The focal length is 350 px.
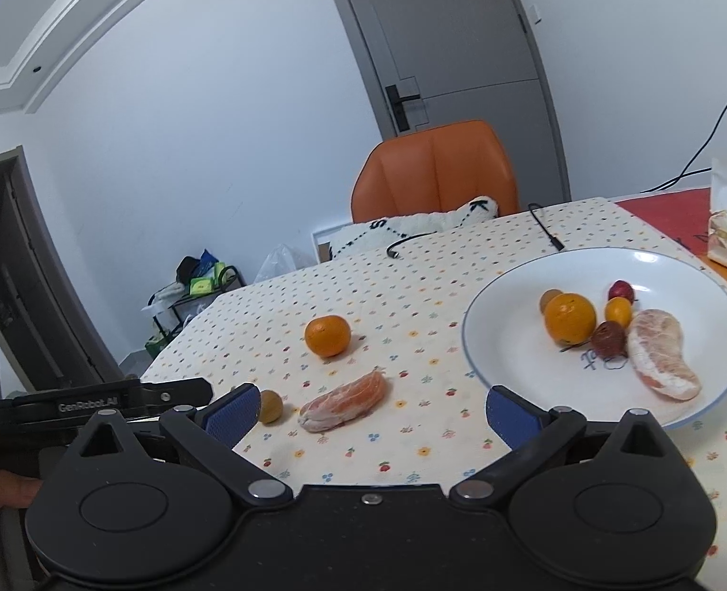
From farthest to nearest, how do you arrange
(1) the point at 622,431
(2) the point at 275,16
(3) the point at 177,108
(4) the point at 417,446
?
(3) the point at 177,108 → (2) the point at 275,16 → (4) the point at 417,446 → (1) the point at 622,431

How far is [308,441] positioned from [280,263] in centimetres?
151.4

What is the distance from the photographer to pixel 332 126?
159.8 centimetres

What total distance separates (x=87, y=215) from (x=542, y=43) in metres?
2.954

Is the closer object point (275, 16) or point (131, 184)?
point (275, 16)

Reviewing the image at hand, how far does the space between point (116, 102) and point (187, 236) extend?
3.448 feet

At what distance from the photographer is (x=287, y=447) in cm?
23.9

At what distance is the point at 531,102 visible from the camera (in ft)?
4.634

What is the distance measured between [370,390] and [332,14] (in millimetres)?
1806

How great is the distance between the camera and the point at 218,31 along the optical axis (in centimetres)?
137.7

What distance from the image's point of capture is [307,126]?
5.273 ft

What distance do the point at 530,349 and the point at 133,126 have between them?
7.614 ft

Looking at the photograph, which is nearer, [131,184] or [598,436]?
[598,436]

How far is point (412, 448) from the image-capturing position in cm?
20.6

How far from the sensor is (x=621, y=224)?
370 millimetres

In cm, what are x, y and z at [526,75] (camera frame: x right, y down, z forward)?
(78.9, -108.0, 135.1)

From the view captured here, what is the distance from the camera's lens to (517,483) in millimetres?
56

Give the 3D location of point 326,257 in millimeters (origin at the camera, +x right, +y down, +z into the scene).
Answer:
(-192, -193, 1815)

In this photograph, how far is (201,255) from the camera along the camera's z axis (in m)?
1.968

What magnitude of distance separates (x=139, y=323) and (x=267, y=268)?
139.0cm

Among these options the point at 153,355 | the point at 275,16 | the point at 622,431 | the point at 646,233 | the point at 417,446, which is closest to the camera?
the point at 622,431

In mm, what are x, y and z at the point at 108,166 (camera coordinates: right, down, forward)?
(-1653, -839, 1745)
